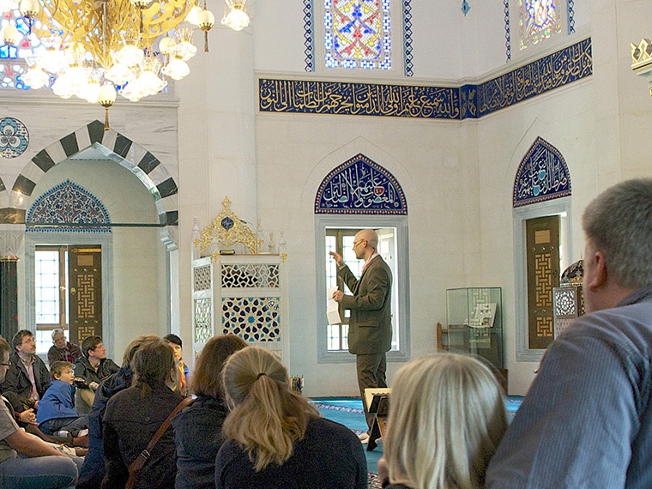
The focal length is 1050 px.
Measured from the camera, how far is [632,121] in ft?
32.4

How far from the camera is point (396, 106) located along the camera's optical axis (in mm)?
11997

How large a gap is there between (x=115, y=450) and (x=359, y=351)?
10.8 feet

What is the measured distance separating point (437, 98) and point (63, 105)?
420 cm

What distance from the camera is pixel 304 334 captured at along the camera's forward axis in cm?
1136

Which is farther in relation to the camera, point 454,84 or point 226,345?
point 454,84

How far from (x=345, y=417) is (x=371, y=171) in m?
3.51

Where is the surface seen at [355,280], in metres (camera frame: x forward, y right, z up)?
(7.90, 0.20, -0.27)

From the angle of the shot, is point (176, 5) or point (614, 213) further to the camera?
point (176, 5)

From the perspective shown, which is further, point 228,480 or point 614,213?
point 228,480

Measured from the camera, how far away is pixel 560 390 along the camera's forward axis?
172 centimetres

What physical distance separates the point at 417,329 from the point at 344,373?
3.11ft

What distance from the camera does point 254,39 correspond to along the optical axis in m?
11.4

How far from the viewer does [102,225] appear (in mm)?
11525

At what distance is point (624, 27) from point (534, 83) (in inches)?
56.9

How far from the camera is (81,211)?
42.8 feet

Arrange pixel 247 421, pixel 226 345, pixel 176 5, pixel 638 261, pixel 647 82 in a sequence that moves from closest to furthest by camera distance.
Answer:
pixel 638 261, pixel 247 421, pixel 226 345, pixel 176 5, pixel 647 82

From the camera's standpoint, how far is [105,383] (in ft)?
15.9

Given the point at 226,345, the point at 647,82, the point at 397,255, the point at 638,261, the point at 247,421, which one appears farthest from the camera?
the point at 397,255

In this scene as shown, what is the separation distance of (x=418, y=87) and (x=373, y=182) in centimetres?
118

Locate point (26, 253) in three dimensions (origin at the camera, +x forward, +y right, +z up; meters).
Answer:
(12.85, -3.75, -0.10)

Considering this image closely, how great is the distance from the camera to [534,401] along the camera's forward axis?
1.72 metres

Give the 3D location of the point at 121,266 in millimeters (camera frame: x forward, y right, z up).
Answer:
(13355, -2620, -273)
